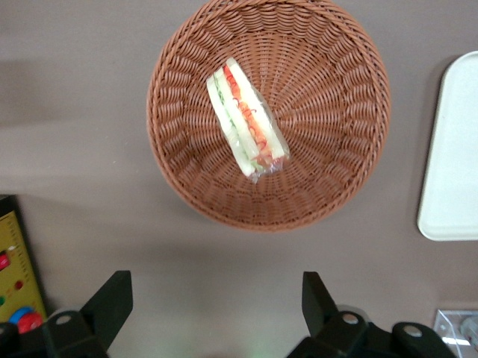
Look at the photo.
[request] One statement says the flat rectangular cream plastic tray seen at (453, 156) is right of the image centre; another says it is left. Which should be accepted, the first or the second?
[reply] the first
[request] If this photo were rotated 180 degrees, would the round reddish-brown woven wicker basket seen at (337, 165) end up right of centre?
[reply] no
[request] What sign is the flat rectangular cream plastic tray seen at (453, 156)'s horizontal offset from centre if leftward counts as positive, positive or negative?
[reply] negative
